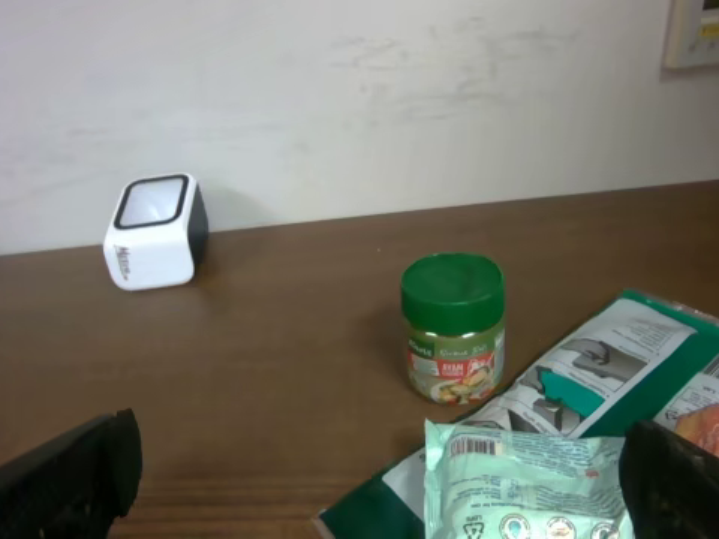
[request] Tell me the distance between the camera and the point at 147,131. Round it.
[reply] Looks like 23 inches.
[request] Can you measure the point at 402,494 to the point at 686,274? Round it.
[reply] Around 13 inches.
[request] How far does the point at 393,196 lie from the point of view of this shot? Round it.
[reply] Roughly 24 inches from the viewpoint.
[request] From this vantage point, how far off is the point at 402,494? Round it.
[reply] Close to 11 inches.
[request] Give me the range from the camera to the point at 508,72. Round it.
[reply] Its depth is about 21 inches.
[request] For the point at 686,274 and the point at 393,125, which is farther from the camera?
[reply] That would be the point at 393,125.
